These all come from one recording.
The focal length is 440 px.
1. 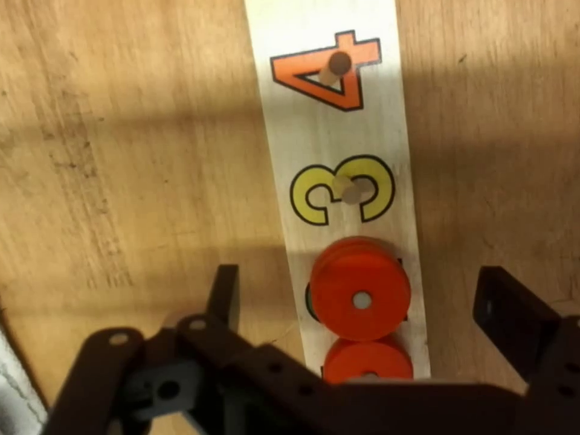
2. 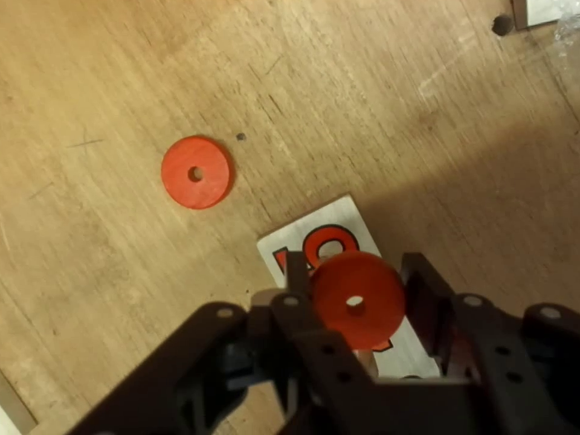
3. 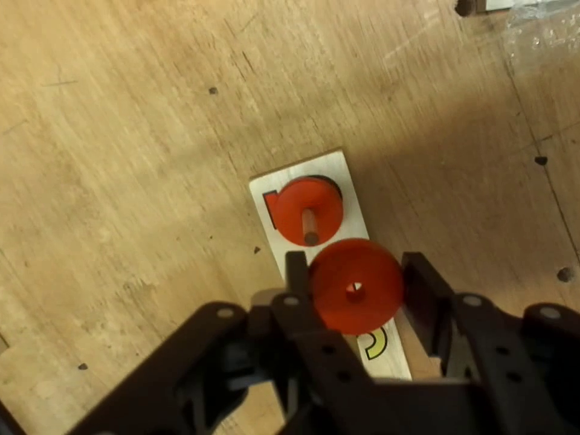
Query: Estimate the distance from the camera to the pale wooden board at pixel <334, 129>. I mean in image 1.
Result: Approximately 17.8 centimeters.
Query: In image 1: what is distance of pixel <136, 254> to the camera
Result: Approximately 19.8 centimeters.
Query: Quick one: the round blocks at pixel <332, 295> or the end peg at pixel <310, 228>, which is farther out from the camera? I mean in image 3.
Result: The end peg.
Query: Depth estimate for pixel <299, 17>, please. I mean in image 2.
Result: Approximately 21.4 centimeters.
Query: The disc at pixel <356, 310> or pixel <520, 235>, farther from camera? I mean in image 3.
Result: Pixel <520, 235>.
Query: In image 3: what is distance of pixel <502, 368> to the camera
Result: Approximately 9.2 centimeters.
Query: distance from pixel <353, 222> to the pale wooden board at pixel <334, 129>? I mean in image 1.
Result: Approximately 3.8 centimeters.
